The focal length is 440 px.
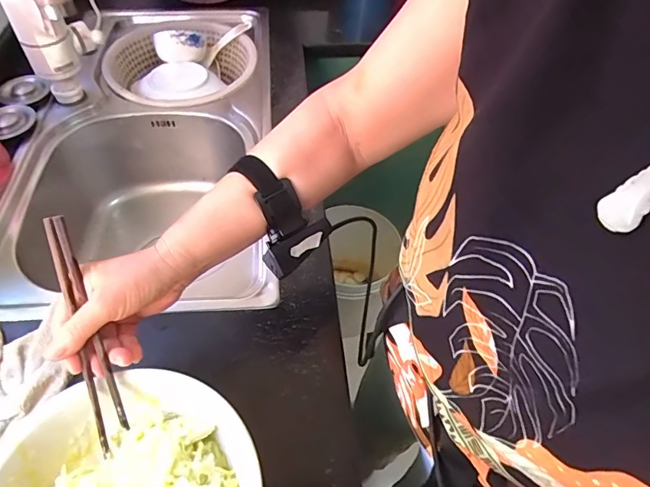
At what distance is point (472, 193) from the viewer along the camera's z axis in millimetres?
236

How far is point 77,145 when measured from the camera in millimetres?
723

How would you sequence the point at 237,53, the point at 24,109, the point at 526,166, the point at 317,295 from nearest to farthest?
the point at 526,166 < the point at 317,295 < the point at 24,109 < the point at 237,53

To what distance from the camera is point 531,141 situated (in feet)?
0.679

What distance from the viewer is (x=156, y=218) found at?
2.722 feet

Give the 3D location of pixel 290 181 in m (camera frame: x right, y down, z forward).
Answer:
(-0.032, -0.055, 0.394)

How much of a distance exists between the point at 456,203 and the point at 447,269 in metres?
0.040

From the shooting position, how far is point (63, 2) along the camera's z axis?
48.0 cm

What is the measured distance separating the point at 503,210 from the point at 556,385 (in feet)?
0.272

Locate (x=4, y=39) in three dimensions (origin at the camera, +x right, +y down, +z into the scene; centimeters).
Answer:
(-49.7, -31.7, 65.1)

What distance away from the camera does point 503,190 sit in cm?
22.1

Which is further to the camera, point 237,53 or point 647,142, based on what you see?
point 237,53

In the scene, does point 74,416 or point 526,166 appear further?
point 74,416

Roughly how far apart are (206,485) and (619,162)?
1.118 ft

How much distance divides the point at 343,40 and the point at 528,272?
3.250 ft

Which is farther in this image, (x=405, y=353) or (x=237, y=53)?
(x=237, y=53)

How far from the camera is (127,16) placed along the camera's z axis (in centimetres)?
85.2

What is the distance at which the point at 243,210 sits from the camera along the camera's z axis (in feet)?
1.266

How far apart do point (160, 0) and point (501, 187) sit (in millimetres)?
1048

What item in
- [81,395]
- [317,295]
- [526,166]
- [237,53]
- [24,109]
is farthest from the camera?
[237,53]

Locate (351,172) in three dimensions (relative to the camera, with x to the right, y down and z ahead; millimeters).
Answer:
(25, -69, 428)

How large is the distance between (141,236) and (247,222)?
0.502 m

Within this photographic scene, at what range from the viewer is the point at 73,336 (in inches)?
13.52
